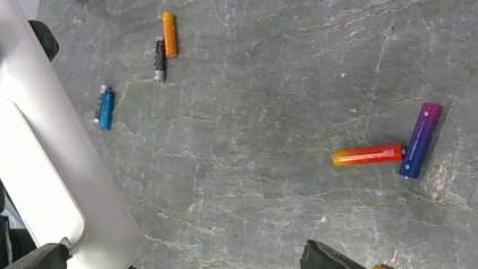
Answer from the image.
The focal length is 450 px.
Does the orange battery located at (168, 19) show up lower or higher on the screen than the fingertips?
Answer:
Higher
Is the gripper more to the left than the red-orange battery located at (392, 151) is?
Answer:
Yes
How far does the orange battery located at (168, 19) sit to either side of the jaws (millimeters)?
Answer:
12 millimeters to the left
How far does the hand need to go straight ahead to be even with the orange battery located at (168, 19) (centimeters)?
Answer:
Roughly 31.2 centimeters
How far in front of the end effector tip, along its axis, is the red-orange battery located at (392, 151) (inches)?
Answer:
Roughly 4.0 inches
